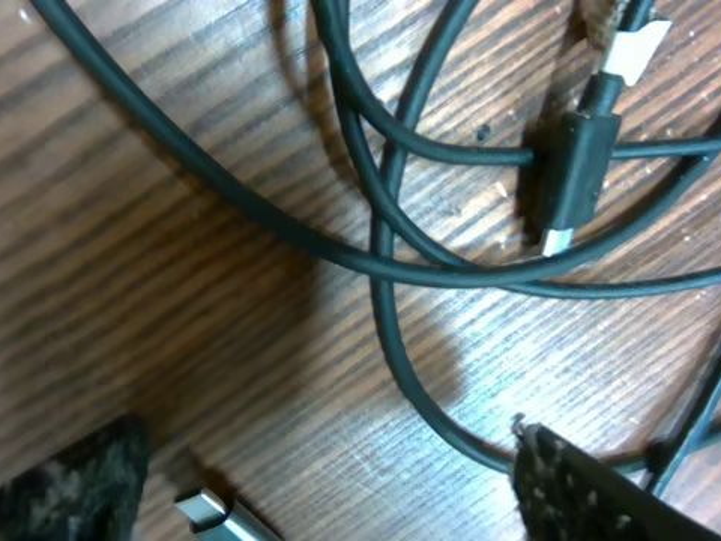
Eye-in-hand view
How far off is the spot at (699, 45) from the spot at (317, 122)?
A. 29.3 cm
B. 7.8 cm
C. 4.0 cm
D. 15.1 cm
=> B. 7.8 cm
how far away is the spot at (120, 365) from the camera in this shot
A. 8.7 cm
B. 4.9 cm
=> A. 8.7 cm
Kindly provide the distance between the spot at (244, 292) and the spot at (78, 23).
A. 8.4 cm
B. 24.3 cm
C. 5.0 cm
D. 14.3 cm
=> C. 5.0 cm
